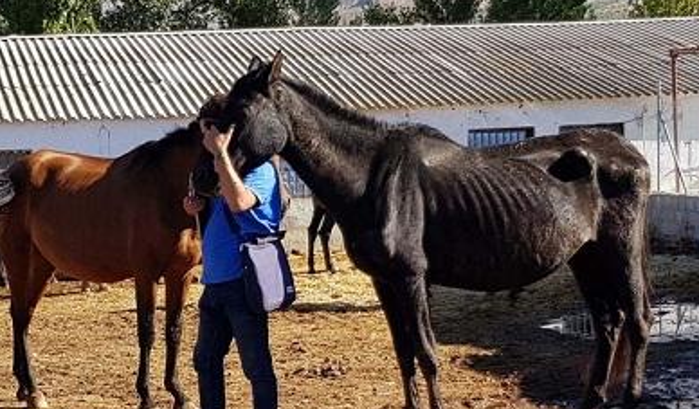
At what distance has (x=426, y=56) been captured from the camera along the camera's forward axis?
24771mm

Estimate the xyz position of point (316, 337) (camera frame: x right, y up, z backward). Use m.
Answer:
(-0.30, -1.19, -10.30)

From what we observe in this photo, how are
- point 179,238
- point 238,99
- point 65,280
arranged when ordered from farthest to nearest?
point 65,280 → point 179,238 → point 238,99

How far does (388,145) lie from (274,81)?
76 cm

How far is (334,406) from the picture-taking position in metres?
7.36

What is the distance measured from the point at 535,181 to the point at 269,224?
1601 millimetres

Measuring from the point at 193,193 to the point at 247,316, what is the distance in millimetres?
679

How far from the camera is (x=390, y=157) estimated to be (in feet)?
20.2

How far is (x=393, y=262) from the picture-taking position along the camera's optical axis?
598cm

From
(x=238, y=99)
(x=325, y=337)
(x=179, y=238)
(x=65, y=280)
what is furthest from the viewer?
(x=65, y=280)

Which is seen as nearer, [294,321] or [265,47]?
[294,321]

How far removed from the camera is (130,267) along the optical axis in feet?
24.7

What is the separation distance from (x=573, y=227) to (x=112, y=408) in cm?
333

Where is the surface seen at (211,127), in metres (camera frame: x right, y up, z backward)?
(-0.68, 0.38, -5.68)

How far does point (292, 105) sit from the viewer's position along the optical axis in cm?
593

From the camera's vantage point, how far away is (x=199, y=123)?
20.9 feet

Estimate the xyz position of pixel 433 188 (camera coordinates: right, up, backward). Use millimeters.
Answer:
(456, 89, -6304)

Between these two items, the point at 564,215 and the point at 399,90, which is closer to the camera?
the point at 564,215

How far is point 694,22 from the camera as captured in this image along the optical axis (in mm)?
29731

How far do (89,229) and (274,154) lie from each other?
233 centimetres

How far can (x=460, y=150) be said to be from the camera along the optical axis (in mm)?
6594

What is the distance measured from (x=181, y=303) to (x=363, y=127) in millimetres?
1931
